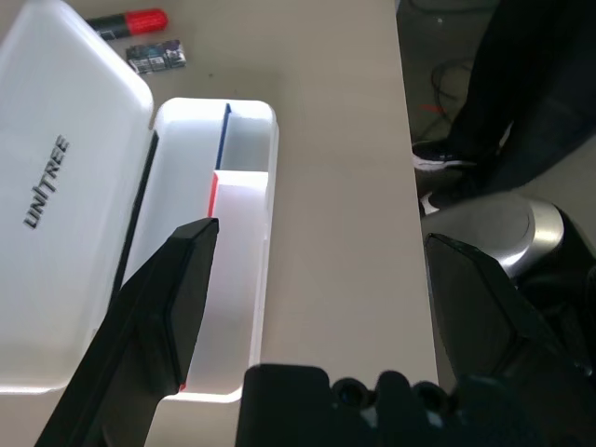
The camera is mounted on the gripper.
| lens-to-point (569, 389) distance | 63 mm |
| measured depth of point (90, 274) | 208 mm |
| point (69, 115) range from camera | 206 mm |
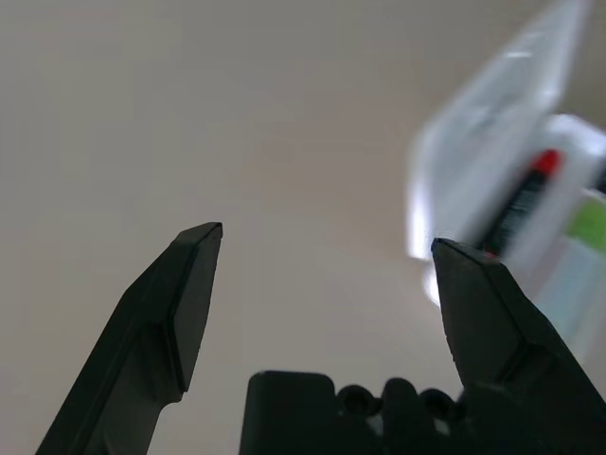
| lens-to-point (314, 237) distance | 237 mm |
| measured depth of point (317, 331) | 207 mm |
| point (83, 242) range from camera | 226 mm |
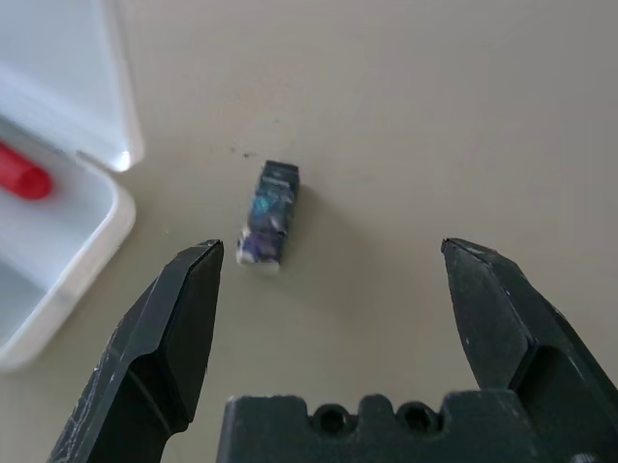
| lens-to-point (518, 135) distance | 178 mm |
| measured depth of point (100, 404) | 63 mm |
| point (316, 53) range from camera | 192 mm |
